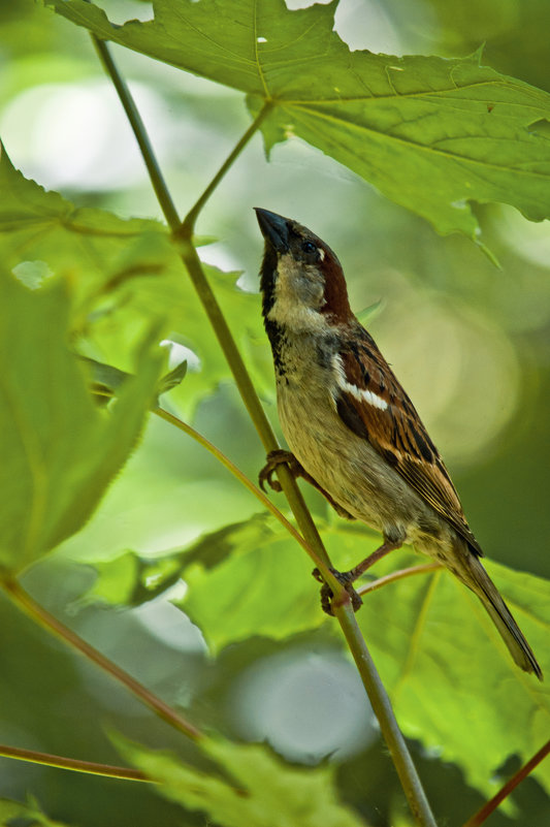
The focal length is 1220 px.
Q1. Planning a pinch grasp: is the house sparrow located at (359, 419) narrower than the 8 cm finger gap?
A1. Yes.

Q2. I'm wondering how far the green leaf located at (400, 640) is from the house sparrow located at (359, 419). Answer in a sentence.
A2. Measured in 3D, the distance from the house sparrow located at (359, 419) to the green leaf located at (400, 640) is 6.7 cm.

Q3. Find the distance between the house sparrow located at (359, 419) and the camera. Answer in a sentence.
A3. The image puts the house sparrow located at (359, 419) at a depth of 33.9 cm.

